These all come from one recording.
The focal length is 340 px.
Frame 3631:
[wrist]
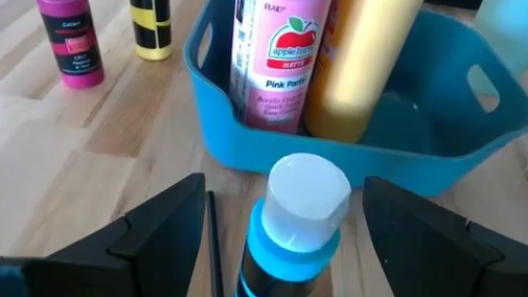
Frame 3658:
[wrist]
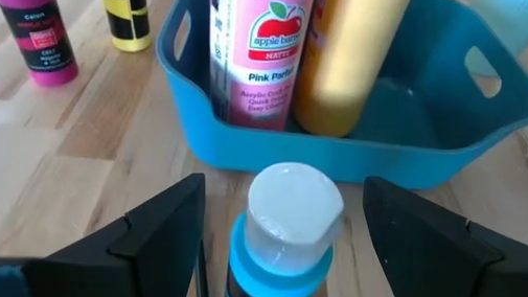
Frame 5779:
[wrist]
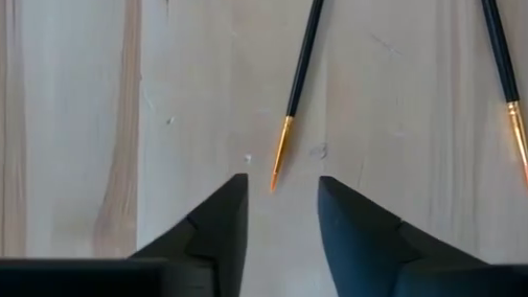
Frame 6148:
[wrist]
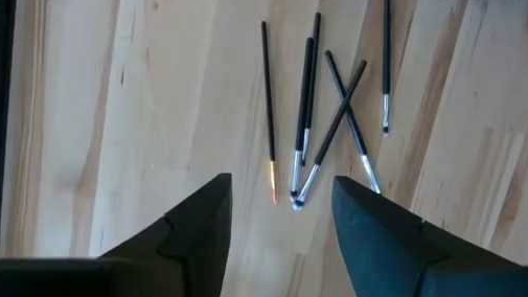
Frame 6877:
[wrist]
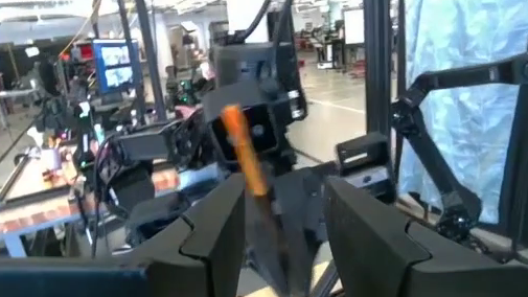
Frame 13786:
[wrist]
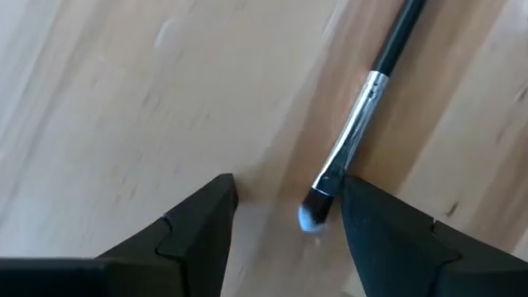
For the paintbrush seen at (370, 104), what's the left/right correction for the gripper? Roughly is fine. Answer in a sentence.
For the fingers to line up with the paintbrush seen at (370, 104), the hand should shift 2 cm to the right.
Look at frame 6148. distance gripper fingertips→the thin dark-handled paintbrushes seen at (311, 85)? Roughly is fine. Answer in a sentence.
The straight-line distance between the gripper tips and the thin dark-handled paintbrushes seen at (311, 85) is 22 cm.
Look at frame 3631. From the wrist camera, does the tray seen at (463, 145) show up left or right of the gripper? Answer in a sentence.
The lateral correction needed for the tray seen at (463, 145) is to the right.
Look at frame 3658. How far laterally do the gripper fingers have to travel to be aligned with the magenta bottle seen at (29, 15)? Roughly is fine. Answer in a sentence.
The left/right displacement of the magenta bottle seen at (29, 15) relative to the tool tip is 16 cm to the left.
